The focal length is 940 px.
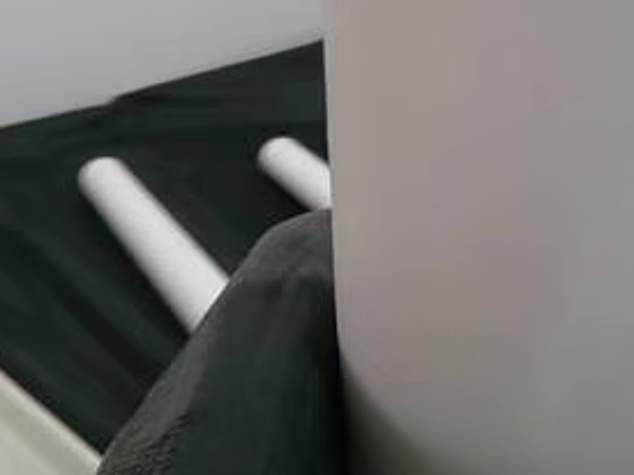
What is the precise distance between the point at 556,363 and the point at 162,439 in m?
0.03

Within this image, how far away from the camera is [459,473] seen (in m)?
0.07

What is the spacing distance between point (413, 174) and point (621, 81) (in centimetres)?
1.4

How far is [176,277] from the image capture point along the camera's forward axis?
535 millimetres

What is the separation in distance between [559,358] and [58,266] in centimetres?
54.4

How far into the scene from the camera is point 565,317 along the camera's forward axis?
0.06 m

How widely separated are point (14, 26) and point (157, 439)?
515 millimetres

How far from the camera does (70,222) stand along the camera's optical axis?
0.59 metres

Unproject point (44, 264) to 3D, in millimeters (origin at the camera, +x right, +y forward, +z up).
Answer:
(-158, 573, -15)

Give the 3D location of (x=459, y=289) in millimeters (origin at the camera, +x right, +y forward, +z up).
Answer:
(9, 58, -3)

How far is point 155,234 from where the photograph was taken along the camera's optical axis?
560 millimetres

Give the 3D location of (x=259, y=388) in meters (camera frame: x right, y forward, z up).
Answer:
(-0.004, 0.062, -0.010)

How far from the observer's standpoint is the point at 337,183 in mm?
65

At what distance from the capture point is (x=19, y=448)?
446 millimetres

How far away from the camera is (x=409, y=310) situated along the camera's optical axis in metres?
0.06

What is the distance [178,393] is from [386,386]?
0.01 meters

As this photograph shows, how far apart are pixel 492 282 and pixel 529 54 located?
14 millimetres

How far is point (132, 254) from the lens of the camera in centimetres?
57.0
